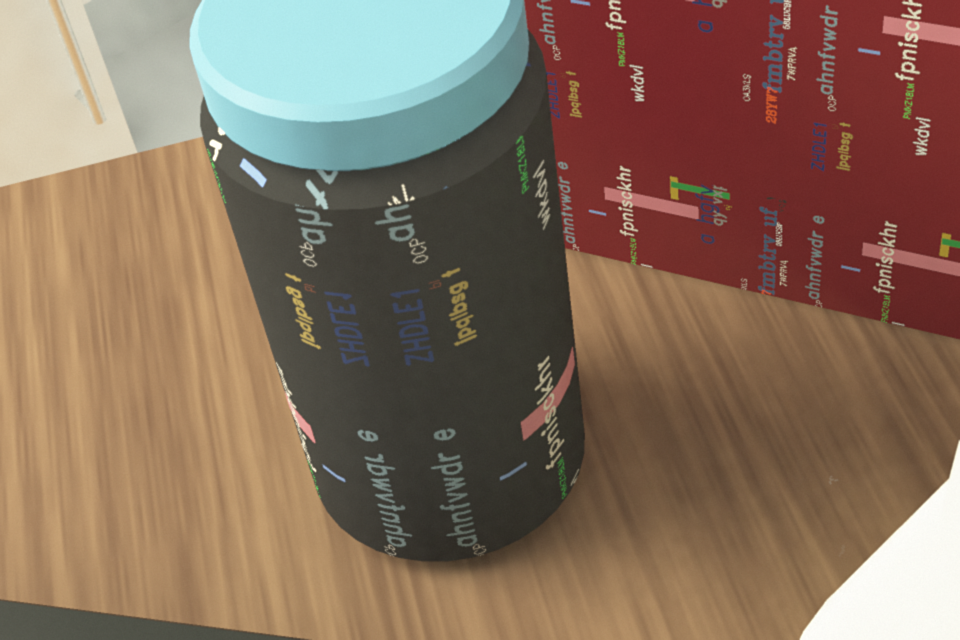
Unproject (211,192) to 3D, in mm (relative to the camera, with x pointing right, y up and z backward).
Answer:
(-80, 38, -460)

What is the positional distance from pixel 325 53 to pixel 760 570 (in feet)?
0.519

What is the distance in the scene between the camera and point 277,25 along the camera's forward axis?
280mm

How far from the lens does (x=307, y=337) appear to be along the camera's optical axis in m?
0.307

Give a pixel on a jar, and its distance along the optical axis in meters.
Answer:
(403, 256), 0.283 meters

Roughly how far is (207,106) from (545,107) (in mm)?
64

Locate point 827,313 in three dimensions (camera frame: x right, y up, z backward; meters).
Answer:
(0.090, 0.002, -0.400)

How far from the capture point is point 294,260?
0.289 metres

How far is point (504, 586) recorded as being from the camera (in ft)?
1.167

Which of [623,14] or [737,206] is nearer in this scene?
[623,14]

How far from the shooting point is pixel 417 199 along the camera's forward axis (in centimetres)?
27.4

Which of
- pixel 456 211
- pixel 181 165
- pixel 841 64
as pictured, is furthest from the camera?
pixel 181 165

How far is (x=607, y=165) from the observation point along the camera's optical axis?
0.396 m

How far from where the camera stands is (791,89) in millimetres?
353

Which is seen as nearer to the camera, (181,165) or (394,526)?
(394,526)

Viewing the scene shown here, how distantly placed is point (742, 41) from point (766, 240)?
0.061 m

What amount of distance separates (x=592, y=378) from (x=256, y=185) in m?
0.139

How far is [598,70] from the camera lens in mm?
374
